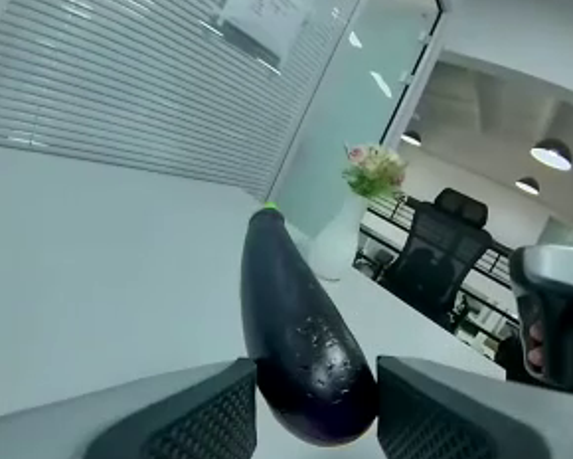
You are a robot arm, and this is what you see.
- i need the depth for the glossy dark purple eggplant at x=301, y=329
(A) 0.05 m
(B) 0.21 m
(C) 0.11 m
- C
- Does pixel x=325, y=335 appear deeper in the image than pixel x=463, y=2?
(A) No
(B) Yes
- A
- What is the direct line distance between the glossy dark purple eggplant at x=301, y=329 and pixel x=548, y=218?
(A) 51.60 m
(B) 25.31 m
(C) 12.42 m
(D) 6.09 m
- D
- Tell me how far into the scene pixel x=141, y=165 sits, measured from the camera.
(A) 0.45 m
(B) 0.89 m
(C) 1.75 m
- B
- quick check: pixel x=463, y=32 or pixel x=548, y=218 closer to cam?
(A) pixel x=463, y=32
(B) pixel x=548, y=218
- A
